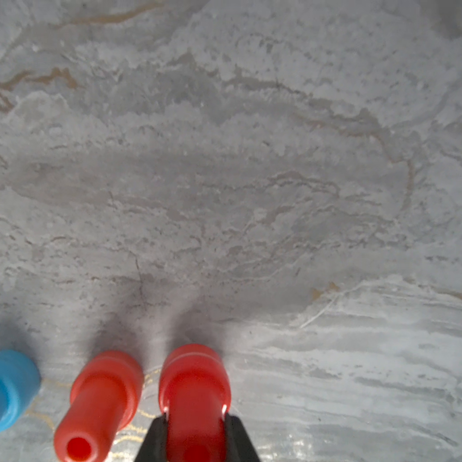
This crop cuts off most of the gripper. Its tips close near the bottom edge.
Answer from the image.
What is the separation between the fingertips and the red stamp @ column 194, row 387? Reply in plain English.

Around 1.4 cm to the red stamp @ column 194, row 387.

